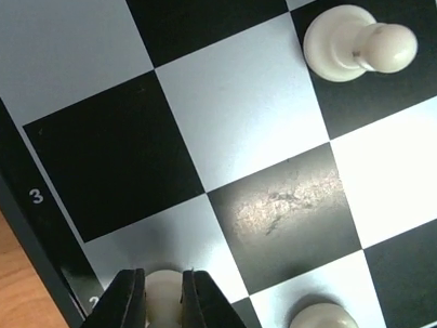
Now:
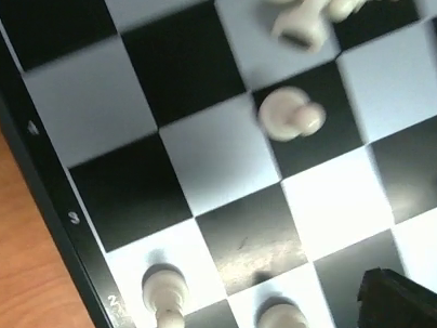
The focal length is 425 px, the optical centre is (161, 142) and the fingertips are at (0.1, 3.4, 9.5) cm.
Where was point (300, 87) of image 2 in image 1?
[369, 1]
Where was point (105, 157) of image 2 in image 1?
[77, 110]
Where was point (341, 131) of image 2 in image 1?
[421, 69]
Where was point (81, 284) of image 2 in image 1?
[50, 281]
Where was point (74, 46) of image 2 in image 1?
out of view
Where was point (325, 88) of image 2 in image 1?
[405, 1]
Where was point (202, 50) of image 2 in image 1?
out of view
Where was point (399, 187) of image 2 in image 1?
out of view
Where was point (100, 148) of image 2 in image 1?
[68, 98]
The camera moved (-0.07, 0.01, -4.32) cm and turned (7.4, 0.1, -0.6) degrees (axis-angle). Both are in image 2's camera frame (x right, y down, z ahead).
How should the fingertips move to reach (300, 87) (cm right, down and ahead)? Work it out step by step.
Same point in image 1: (369, 1)
Lens distortion: small
With the camera's turn undone = (369, 1) rotated by (-7.4, -0.1, 0.6) degrees = (362, 62)
Parallax in x = 362 - 300 = 62 px
Pixels from centre = 362 - 161 = 201 px
Depth = (focal length × move right - pixels from centre × move ahead) / parallax = (425 × (-0.07) - 201 × (-4.32)) / 62 = (-29.75 - (-868.32)) / 62 = 838.57 / 62 = 13.5 cm
Right of the camera = (x - centre x) × depth / focal length = (300 - 161) × 13.5 / 425 = 4.4 cm
Down from the camera = (y - centre y) × depth / focal length = (87 - 142) × 13.5 / 425 = -1.7 cm
From the fingertips = (right, down, depth) - fingertips = (4.4, -1.7, 13.5) - (0.1, 3.4, 9.5) = (4.3, -5.1, 4.0) cm
Is that point where the fingertips would close? no
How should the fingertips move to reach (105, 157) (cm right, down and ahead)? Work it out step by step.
Same point in image 1: (77, 110)
Lens distortion: small
With the camera's turn undone = (77, 110) rotated by (-7.4, -0.1, 0.6) degrees = (76, 164)
Parallax in x = 76 - 105 = -29 px
Pixels from centre = 76 - 161 = -85 px
Depth = (focal length × move right - pixels from centre × move ahead) / parallax = (425 × (-0.07) - (-85) × (-4.32)) / (-29) = (-29.75 - 367.2) / (-29) = -396.95 / (-29) = 13.7 cm
Right of the camera = (x - centre x) × depth / focal length = (105 - 161) × 13.7 / 425 = -1.8 cm
Down from the camera = (y - centre y) × depth / focal length = (157 - 142) × 13.7 / 425 = 0.5 cm
From the fingertips = (right, down, depth) - fingertips = (-1.8, 0.5, 13.7) - (0.1, 3.4, 9.5) = (-1.9, -2.9, 4.2) cm
Is that point where the fingertips would close? no
